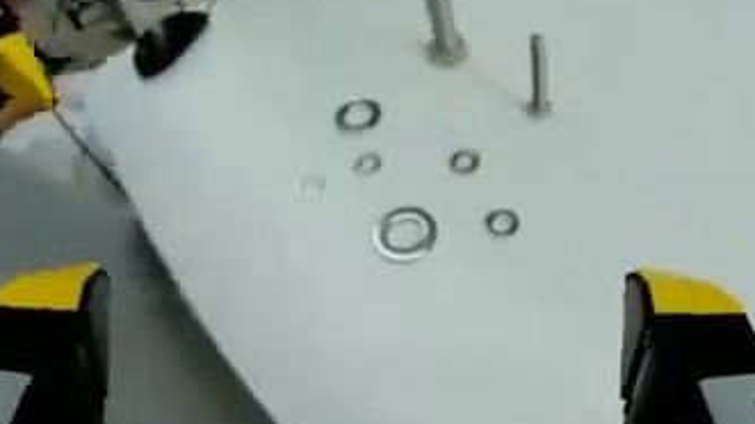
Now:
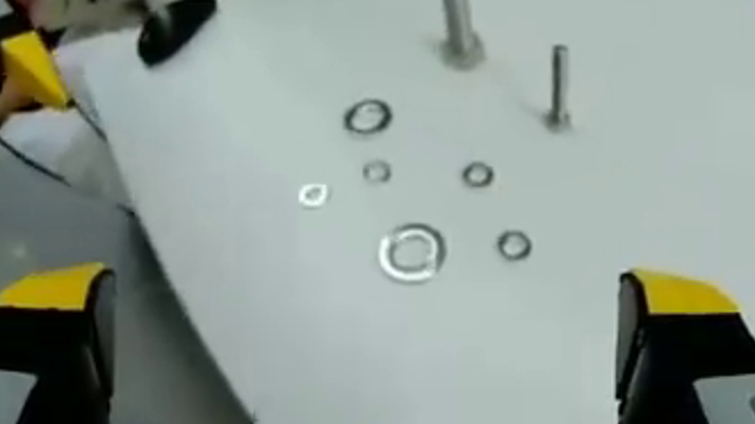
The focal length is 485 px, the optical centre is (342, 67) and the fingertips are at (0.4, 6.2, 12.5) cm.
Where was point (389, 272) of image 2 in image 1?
[382, 252]
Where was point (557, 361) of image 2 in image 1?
[550, 327]
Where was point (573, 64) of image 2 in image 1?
[551, 54]
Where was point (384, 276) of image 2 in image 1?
[378, 257]
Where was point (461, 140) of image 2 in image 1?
[448, 131]
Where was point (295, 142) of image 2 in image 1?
[289, 140]
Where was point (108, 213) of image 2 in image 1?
[105, 214]
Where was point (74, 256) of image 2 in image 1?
[68, 256]
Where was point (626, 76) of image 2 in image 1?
[602, 66]
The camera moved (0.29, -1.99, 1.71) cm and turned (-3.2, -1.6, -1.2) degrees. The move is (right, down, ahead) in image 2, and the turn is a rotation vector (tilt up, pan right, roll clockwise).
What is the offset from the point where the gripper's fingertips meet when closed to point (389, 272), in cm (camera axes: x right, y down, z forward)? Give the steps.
Same point in image 1: (382, 252)
Lens distortion: small
Without the rotation = (382, 252) rotated by (3.2, 1.6, 1.2) degrees = (391, 223)
Shift in y = 223 − 272 = -49 px
Pixels from centre = 223 − 67 = 156 px
Depth = (focal length × move down − pixels from centre × move ahead) ÷ shift = (485 × (-1.99) − 156 × 1.71) ÷ (-49) = (-965.15 − 266.76) ÷ (-49) = -1231.91 ÷ (-49) = 25.1 cm
Right of the camera ≈ 2.6 cm
Down from the camera ≈ 11.4 cm
Offset = (right, down, depth) − fingertips = (2.6, 11.4, 25.1) − (0.4, 6.2, 12.5) = (2.2, 5.2, 12.6) cm
Between the fingers? no
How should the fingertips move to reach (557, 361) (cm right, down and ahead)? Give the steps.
Same point in image 1: (550, 327)
Lens distortion: too large to triangulate
Depth by eye ≈ 17.6 cm
Right of the camera ≈ 9.8 cm
Down from the camera ≈ 13.5 cm
Offset = (right, down, depth) − fingertips = (9.8, 13.5, 17.6) − (0.4, 6.2, 12.5) = (9.4, 7.3, 5.1) cm
Between the fingers? no
